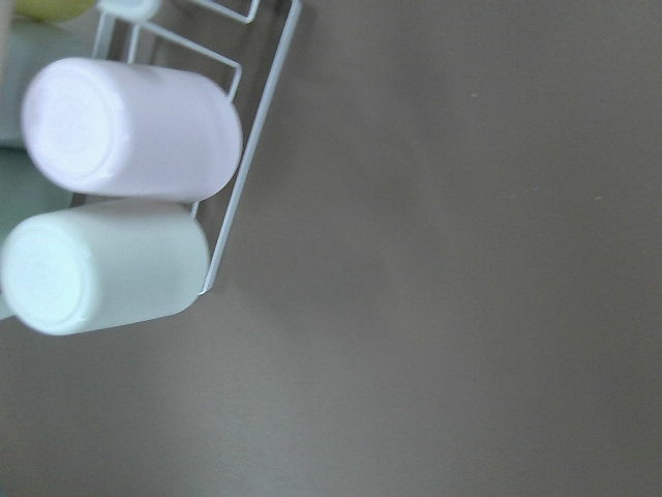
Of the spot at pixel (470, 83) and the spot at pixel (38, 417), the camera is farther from the spot at pixel (38, 417).
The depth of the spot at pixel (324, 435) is 15.4 in.
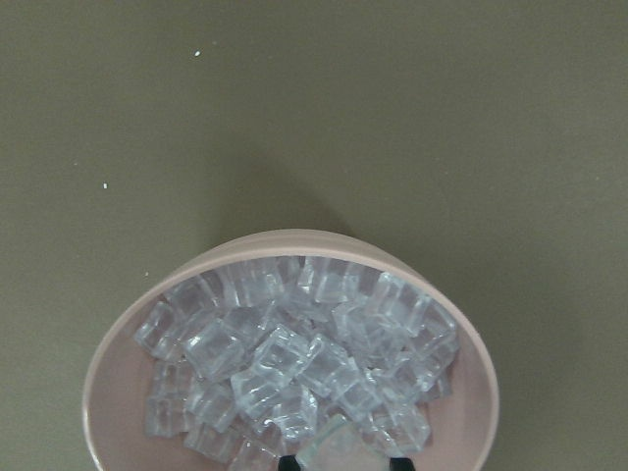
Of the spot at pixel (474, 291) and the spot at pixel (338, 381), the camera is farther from the spot at pixel (474, 291).
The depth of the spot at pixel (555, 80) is 10.0 in.
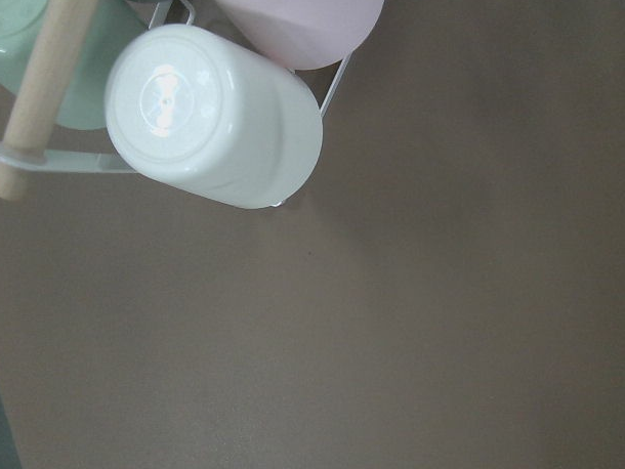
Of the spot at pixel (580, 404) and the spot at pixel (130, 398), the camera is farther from the spot at pixel (130, 398).
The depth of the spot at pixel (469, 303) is 12.8 in.
